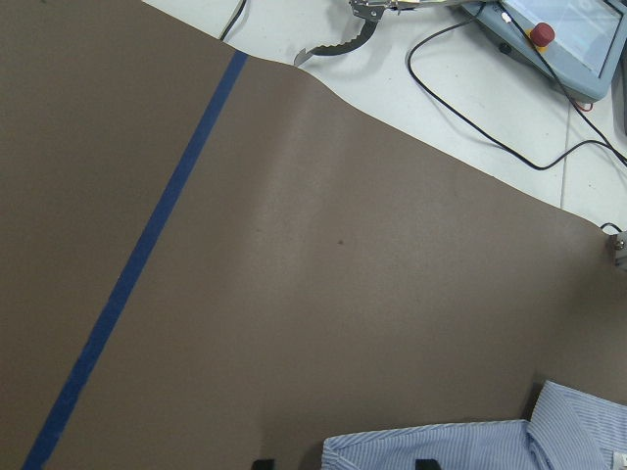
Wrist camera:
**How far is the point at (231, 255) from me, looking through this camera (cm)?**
30.0 cm

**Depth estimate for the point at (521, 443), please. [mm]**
325 mm

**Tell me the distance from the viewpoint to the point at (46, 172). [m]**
0.279 m

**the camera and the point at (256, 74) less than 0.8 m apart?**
yes

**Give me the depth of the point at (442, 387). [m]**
0.320 m

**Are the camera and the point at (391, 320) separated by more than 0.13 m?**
yes

